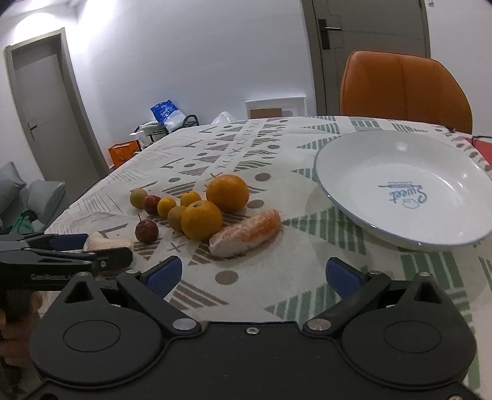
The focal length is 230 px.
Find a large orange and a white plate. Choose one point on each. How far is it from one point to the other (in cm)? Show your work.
Large orange: pixel (228, 192), depth ~ 22.0 cm
White plate: pixel (369, 172), depth ~ 24.0 cm
Gap across the image ~ 16.0 cm
Depth gap = 24.0 - 22.0 = 2.0 cm
Straight-line distance = sqrt(gap across the image**2 + depth gap**2) = sqrt(16.0**2 + 2.0**2) = 16.1 cm
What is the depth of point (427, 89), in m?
0.500
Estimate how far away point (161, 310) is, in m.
0.061
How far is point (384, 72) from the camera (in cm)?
53.0
